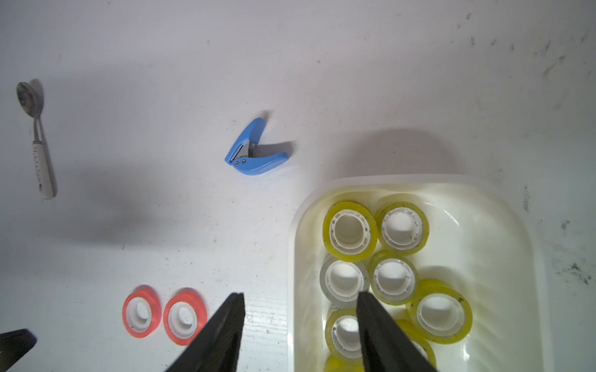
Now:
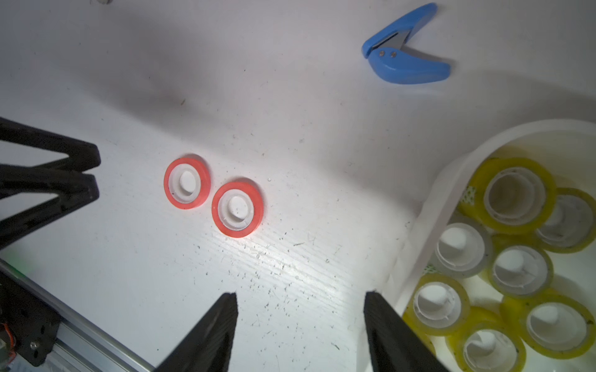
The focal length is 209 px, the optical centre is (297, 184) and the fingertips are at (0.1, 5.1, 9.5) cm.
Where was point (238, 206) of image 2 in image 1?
[185, 314]
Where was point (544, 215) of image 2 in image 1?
[374, 236]
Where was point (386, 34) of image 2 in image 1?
[236, 149]
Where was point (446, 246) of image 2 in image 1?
[344, 279]
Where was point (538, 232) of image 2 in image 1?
[393, 243]
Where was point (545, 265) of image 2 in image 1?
[409, 267]
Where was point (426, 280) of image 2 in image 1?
[334, 318]
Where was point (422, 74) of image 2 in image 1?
[268, 165]
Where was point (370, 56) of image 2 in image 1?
[231, 166]
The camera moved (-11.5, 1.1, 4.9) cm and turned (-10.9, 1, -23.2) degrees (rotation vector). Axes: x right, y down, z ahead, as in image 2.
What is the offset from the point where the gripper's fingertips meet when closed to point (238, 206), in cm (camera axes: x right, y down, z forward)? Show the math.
Match in image 1: (185, 314)
Lens distortion: small
Without the rotation = (185, 314) rotated by (10.9, -1, 23.2) degrees = (156, 216)
Parallax in x = 156 - 238 = -82 px
Pixels from centre = 156 - 297 = -141 px
Depth = (focal length * move right - pixels from centre * move ahead) / parallax = (209 * (-11.5) - (-141) * 4.9) / (-82) = (-2403.5 - (-690.9)) / (-82) = -1712.6 / (-82) = 20.9 cm
Right of the camera = (x - centre x) * depth / focal length = (238 - 297) * 20.9 / 209 = -5.9 cm
Down from the camera = (y - centre y) * depth / focal length = (206 - 184) * 20.9 / 209 = 2.2 cm
Offset = (right, down, depth) - fingertips = (-5.9, 2.2, 20.9) - (0.1, 5.1, 9.5) = (-6.0, -2.9, 11.4) cm
Between the fingers? no
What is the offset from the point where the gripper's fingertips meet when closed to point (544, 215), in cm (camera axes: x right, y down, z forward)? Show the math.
Match in image 1: (374, 236)
Lens distortion: small
Without the rotation = (374, 236) rotated by (10.9, -1, 23.2) degrees = (349, 220)
Parallax in x = 349 - 544 = -195 px
Pixels from centre = 349 - 297 = 52 px
Depth = (focal length * move right - pixels from centre * move ahead) / parallax = (209 * (-11.5) - 52 * 4.9) / (-195) = (-2403.5 - 254.8) / (-195) = -2658.3 / (-195) = 13.6 cm
Right of the camera = (x - centre x) * depth / focal length = (544 - 297) * 13.6 / 209 = 16.1 cm
Down from the camera = (y - centre y) * depth / focal length = (215 - 184) * 13.6 / 209 = 2.0 cm
Offset = (right, down, depth) - fingertips = (16.1, 2.0, 13.6) - (0.1, 5.1, 9.5) = (16.0, -3.1, 4.1) cm
Between the fingers? no
